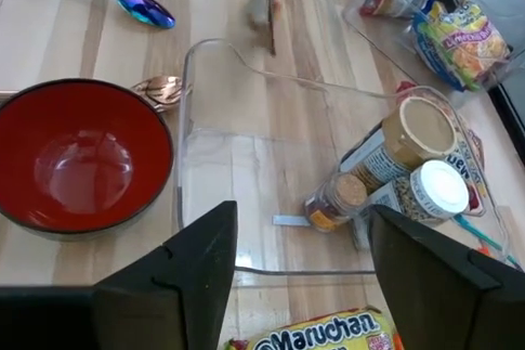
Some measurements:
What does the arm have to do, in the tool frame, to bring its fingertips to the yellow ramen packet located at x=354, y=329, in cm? 5.1 right / 15.6 down / 10.3 forward
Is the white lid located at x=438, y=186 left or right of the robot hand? right
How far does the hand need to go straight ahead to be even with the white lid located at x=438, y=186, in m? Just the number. 0.146
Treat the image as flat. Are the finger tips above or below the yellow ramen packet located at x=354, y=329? above
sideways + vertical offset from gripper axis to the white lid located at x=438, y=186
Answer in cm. 11.6 right / 5.9 down
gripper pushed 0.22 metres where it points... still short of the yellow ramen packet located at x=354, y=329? no
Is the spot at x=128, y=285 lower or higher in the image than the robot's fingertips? lower
